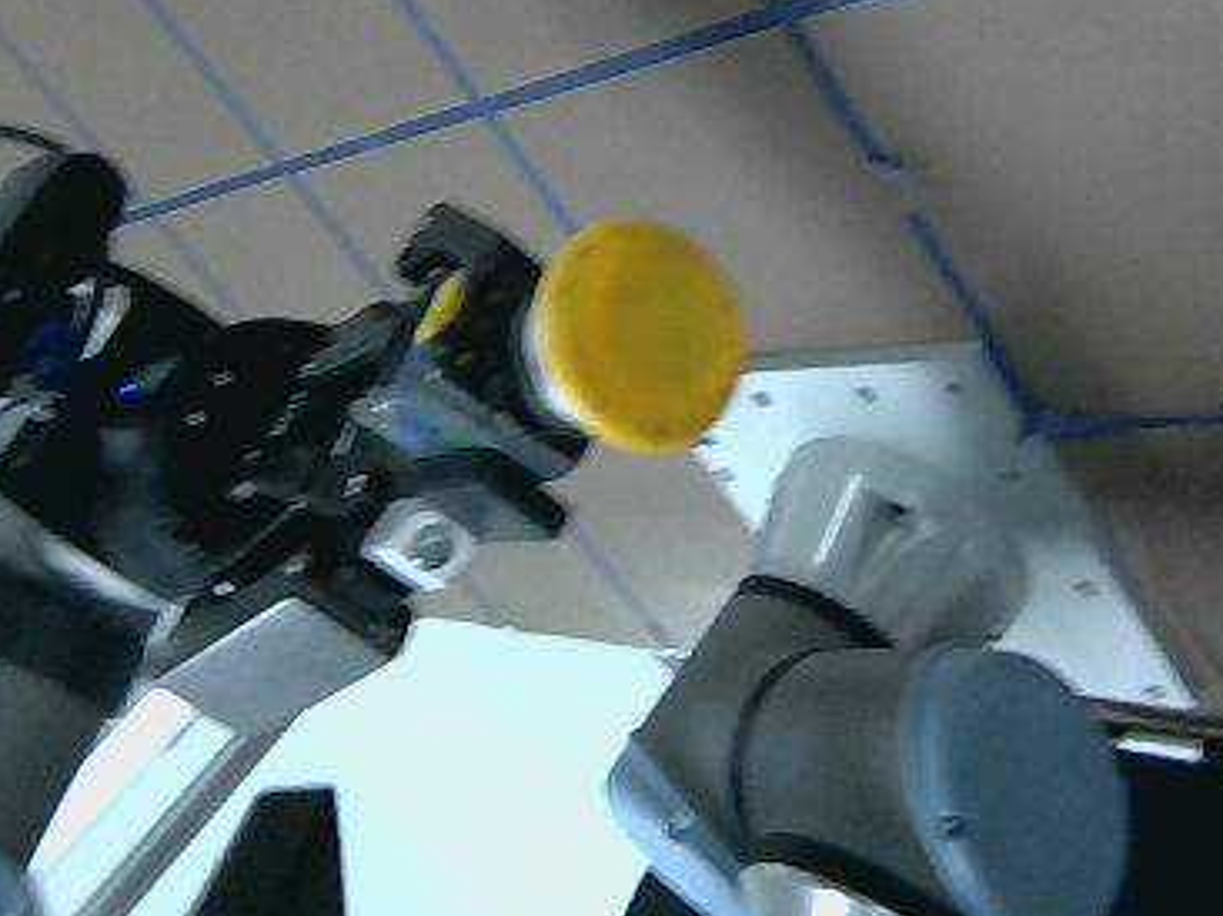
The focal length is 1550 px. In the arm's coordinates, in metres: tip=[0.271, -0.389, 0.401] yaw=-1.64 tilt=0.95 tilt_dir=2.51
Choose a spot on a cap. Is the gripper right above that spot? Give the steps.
Cap: at (643, 335)
Going straight down, the gripper lands: above the picture
Error right in the picture ~ -0.107 m
Error up in the picture ~ -0.114 m
Picture right, in the arm's axes = (cos(yaw), sin(yaw)) = (cos(-1.64), sin(-1.64)) = (-0.069, -0.998)
Picture up, in the arm's axes = (-sin(yaw), cos(yaw)) = (0.998, -0.069)
Move = error right * picture right + error up * picture up = -0.107 * (-0.069, -0.998) + (-0.114) * (0.998, -0.069) = (-0.106, 0.115) m
Goal = tip + move = (0.271, -0.389) + (-0.106, 0.115) = (0.165, -0.274) m
Length of the move = sqrt((-0.106)**2 + 0.115**2) = 0.156 m
Lined up (within 0.02 m)? 0.156 >= 0.02, so no
